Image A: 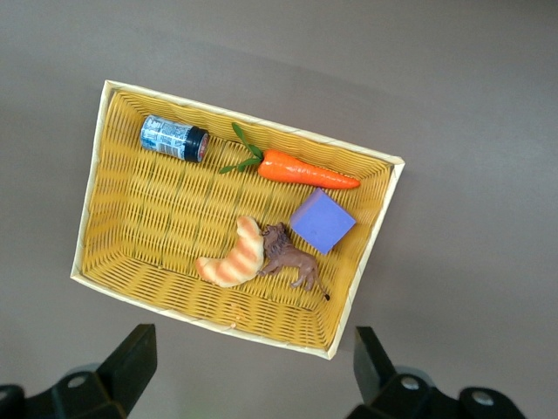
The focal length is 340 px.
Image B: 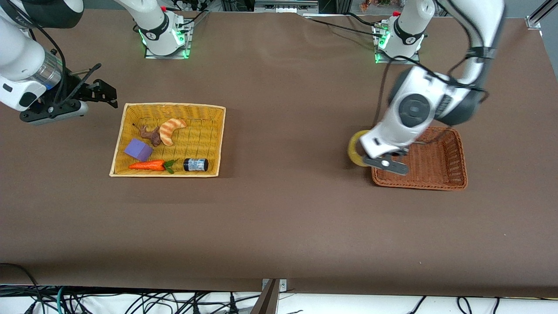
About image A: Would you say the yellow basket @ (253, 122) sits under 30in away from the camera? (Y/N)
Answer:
Y.
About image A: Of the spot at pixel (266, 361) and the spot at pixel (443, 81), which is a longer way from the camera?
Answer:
The spot at pixel (266, 361).
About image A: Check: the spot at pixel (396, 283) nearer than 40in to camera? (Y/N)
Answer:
Y.
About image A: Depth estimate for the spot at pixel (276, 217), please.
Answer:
19.8in.
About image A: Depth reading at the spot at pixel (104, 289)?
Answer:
18.6in.
